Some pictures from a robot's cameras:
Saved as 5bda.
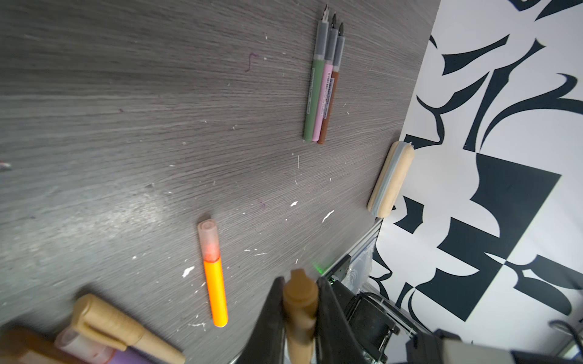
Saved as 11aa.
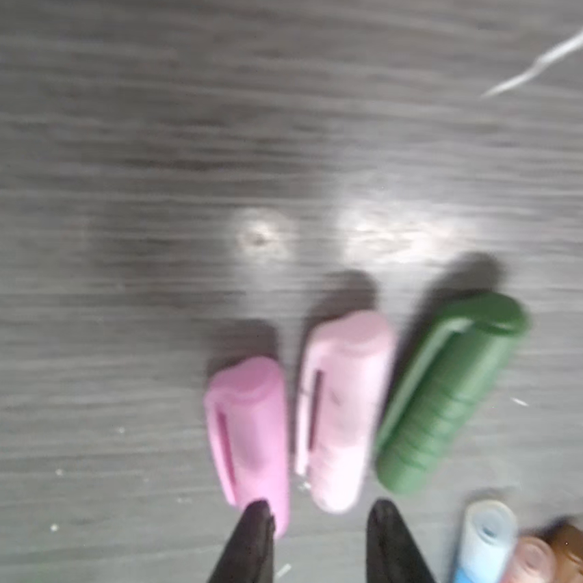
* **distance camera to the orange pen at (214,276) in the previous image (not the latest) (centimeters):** 20
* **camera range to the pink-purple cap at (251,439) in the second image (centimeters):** 10
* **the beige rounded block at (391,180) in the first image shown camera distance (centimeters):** 47
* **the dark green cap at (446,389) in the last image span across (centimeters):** 2
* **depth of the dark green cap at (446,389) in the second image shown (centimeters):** 10
